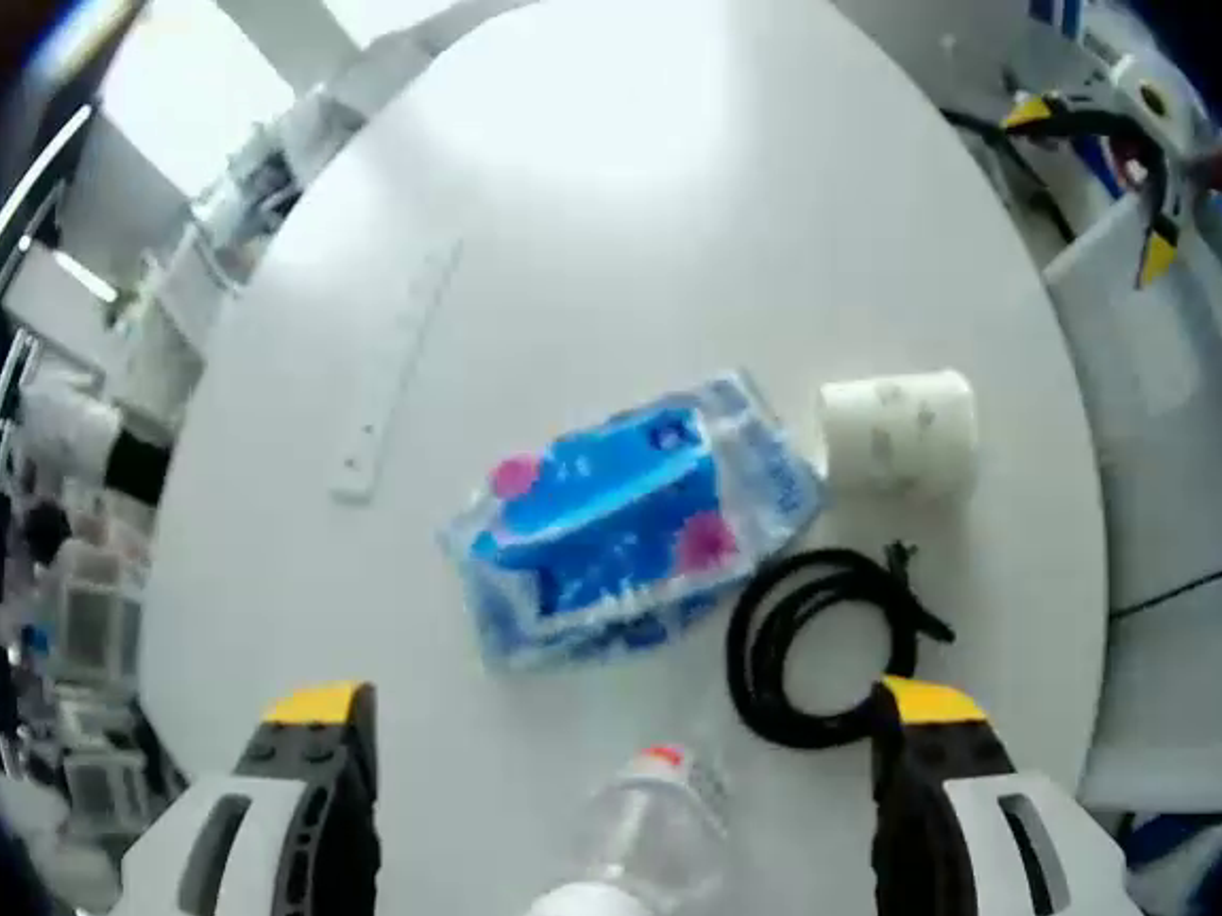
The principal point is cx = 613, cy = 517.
Input: Estimate the camera-relative 3D coordinates of the white paper cup. Units: centimetres. Axes: x right, y up, z backward.
Output: (13.7, 3.2, -18.9)
Input: Using a camera-centered coordinate system with x right, y up, z backward, where is the blue packet, in centimetres?
Output: (-1.1, -2.1, -22.3)
